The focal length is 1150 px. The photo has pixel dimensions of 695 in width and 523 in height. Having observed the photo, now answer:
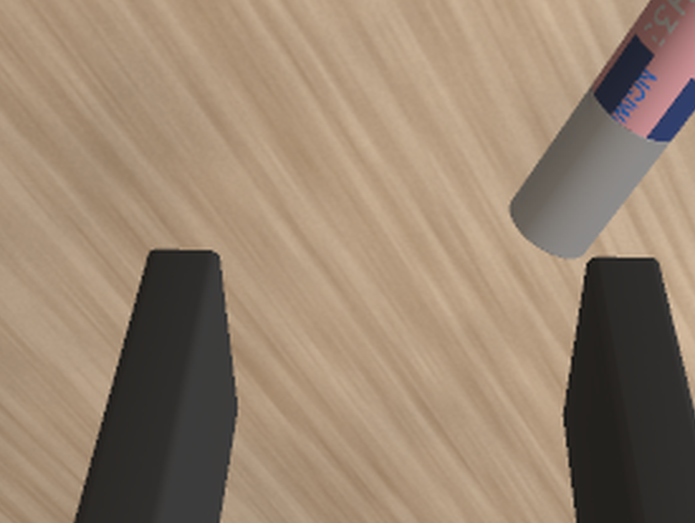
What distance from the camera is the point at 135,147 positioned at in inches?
7.36

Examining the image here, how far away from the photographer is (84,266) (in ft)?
0.67

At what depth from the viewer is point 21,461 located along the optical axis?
238mm

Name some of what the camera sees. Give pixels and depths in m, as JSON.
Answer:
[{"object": "battery", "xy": [643, 94], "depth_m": 0.158}]

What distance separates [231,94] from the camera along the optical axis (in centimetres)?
17.9

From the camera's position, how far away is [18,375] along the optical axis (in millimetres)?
222
